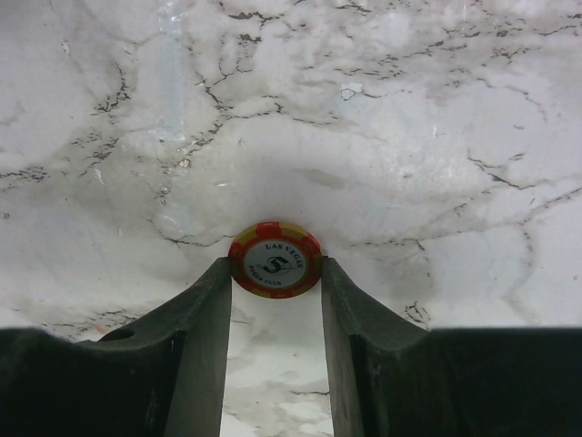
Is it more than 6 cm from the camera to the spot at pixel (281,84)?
Yep
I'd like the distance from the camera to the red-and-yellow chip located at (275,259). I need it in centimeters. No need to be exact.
15 cm
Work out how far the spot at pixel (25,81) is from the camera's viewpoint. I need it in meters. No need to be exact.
0.13 m
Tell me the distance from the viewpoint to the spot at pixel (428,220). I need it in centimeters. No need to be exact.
14 cm
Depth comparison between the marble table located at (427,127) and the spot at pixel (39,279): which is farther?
The spot at pixel (39,279)
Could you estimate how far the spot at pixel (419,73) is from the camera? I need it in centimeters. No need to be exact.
12 cm
